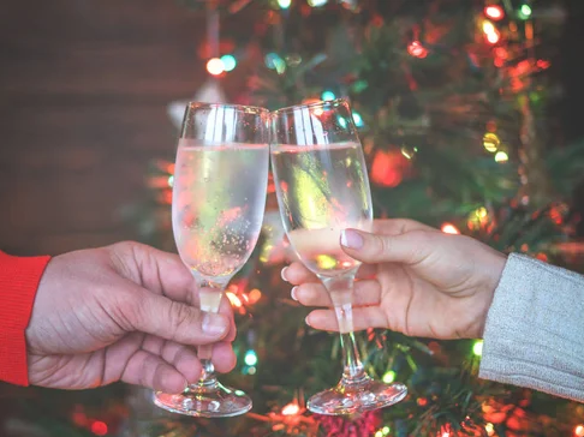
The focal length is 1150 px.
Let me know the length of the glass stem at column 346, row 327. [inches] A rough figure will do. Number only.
3
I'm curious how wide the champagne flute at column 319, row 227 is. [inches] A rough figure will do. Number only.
2
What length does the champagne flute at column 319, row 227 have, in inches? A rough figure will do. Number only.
8
